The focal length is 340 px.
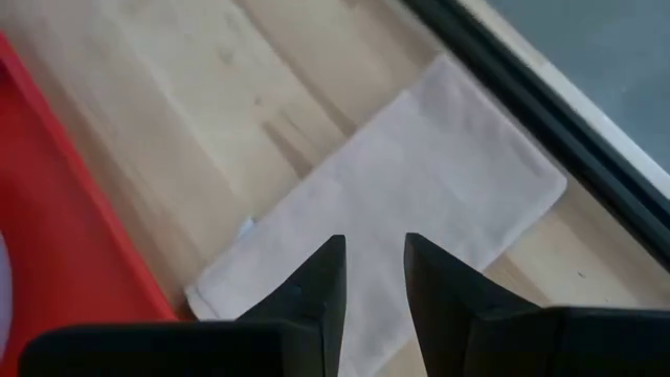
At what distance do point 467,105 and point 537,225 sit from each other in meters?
0.09

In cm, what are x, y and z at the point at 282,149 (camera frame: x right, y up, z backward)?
(-4.3, 3.0, -24.8)

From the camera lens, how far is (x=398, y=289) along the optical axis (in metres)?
0.22

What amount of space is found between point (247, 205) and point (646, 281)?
0.855 ft

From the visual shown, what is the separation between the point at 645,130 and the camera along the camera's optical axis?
0.700 feet

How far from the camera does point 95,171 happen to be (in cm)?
26.4

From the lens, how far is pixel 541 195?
21.2cm

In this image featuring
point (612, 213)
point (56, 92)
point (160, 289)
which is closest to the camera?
point (612, 213)

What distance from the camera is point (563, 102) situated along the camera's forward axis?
216 mm

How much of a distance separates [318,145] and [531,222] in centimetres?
15.1

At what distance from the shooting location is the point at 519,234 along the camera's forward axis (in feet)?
0.71

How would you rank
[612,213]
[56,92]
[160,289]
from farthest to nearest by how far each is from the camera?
[56,92] > [160,289] > [612,213]

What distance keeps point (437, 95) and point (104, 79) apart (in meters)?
0.27

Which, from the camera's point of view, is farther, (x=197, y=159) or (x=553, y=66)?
(x=197, y=159)

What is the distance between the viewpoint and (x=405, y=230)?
8.72 inches

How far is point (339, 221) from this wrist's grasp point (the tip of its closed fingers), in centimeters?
11.7

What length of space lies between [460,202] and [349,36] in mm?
148

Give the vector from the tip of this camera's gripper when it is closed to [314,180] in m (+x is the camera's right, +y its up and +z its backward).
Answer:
(-0.029, 0.025, -0.120)

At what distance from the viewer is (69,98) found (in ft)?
0.91

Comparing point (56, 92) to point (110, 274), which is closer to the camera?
point (110, 274)

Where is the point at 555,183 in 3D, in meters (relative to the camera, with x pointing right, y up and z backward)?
(0.134, 0.004, -0.211)

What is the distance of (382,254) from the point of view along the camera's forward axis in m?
0.22

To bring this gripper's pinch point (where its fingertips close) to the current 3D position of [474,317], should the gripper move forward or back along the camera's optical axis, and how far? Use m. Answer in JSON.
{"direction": "back", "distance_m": 0.051}

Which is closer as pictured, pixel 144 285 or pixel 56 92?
pixel 144 285

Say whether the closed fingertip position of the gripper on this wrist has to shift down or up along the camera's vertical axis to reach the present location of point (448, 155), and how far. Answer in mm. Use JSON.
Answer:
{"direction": "up", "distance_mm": 41}

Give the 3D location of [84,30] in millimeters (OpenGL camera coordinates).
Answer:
(-221, 136, -288)

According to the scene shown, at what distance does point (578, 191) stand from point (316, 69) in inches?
7.82
